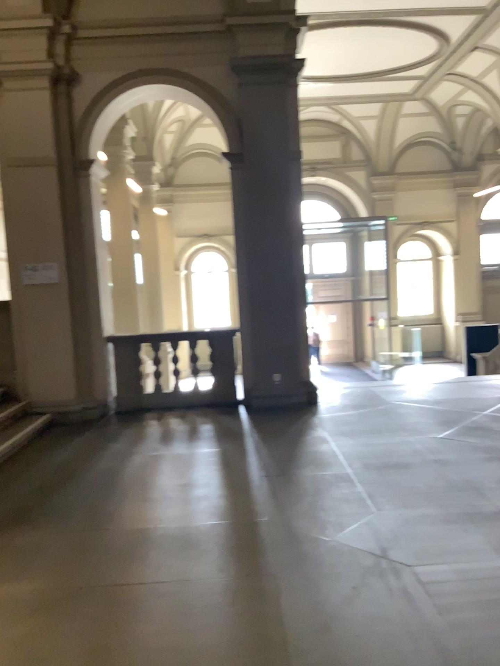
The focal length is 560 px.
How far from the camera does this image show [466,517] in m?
3.53

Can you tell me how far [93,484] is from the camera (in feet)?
14.8

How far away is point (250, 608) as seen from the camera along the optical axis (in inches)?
106

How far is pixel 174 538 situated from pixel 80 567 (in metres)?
0.58

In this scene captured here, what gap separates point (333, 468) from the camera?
15.0ft

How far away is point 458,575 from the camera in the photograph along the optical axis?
9.45 ft

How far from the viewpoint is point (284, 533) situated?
3.46 m

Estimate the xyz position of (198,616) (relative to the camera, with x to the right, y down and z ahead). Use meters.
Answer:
(-0.24, 1.38, 2.64)

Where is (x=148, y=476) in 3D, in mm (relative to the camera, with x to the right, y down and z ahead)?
(-832, 1248, 4633)

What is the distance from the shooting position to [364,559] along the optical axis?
3080mm

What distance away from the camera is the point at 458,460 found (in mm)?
4539

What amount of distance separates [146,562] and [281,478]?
1489 mm

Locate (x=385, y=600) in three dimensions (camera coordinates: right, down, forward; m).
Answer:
(0.66, 1.32, 2.68)

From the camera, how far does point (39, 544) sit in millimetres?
3492
